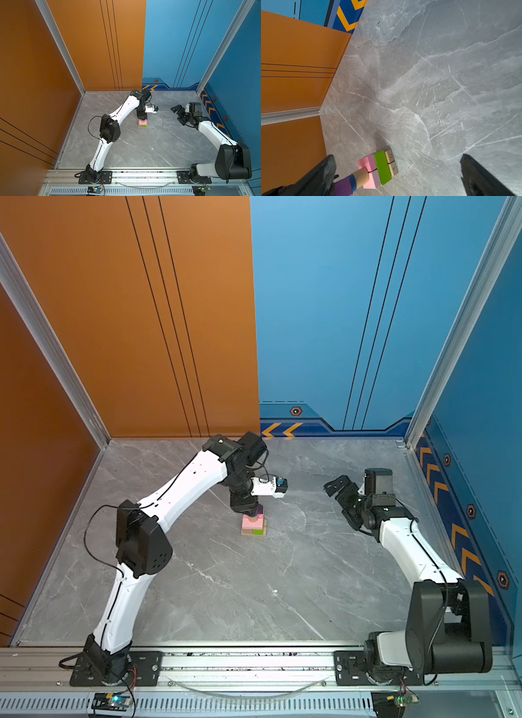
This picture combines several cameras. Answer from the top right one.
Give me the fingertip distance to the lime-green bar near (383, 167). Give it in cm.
22.9
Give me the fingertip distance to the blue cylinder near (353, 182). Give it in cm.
22.2
